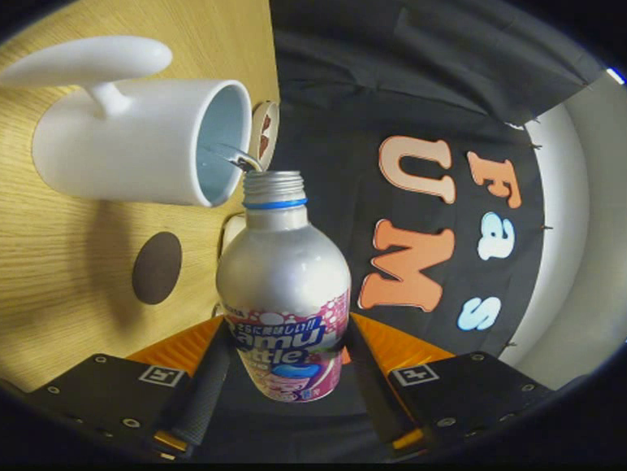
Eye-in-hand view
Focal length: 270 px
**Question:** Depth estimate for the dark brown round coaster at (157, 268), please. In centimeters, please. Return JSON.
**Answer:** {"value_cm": 27.9}

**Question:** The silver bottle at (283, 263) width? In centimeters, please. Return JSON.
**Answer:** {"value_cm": 6.0}

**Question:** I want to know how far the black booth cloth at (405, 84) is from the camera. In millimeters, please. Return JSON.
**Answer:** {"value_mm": 740}

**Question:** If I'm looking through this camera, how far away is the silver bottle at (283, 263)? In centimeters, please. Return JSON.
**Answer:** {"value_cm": 10.5}

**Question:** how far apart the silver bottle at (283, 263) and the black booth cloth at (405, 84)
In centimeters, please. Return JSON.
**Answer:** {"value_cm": 96.8}

